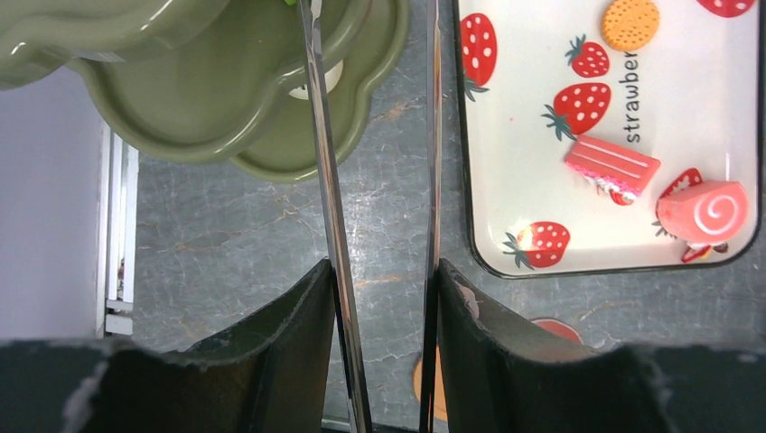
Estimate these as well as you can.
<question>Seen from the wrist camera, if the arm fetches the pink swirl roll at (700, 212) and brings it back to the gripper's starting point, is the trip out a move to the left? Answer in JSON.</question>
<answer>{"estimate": "no"}</answer>
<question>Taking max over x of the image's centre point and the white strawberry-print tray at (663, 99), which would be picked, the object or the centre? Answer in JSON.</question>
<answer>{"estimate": "the object"}</answer>
